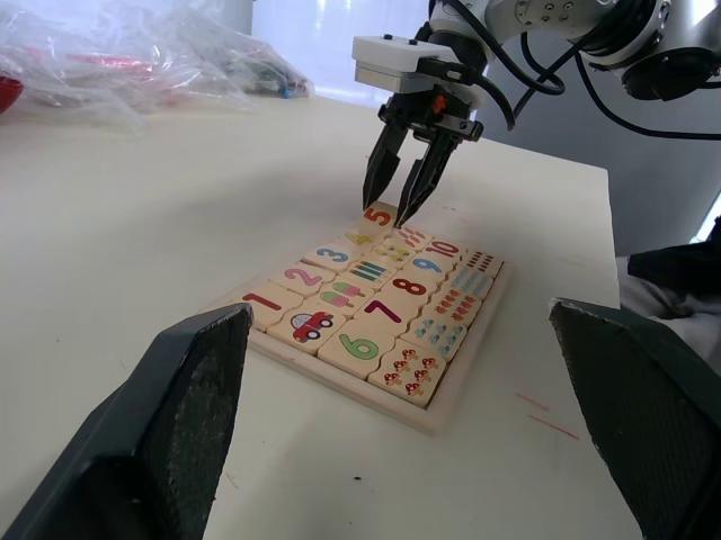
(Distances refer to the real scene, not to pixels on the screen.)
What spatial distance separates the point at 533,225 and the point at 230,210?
287 mm

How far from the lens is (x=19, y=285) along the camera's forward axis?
8.43 inches

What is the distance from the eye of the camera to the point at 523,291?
1.007 feet

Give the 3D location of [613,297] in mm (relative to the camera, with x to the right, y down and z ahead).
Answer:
(187, 20, 324)

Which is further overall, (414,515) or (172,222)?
(172,222)

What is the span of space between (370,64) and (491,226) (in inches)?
7.53

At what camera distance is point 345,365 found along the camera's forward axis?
20.2 centimetres

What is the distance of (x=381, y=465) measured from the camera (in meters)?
0.162

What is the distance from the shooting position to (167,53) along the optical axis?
0.588 m

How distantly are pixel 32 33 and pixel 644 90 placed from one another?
61.0cm

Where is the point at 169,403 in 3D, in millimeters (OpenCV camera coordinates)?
(-26, 18, 61)

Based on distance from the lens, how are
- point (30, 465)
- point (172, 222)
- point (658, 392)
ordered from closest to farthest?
1. point (658, 392)
2. point (30, 465)
3. point (172, 222)

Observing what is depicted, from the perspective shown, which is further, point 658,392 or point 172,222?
point 172,222

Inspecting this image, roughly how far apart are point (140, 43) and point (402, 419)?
605mm

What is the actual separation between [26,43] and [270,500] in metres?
0.549

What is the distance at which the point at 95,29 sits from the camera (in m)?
0.544

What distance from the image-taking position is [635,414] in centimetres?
7.2

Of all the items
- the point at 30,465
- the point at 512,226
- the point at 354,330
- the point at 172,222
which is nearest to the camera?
the point at 30,465

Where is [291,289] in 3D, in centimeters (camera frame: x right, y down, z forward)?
(-3.9, 1.1, 24.9)

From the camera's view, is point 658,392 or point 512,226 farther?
point 512,226

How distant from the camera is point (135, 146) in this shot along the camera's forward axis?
1.419ft

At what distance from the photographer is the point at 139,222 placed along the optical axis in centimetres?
29.4
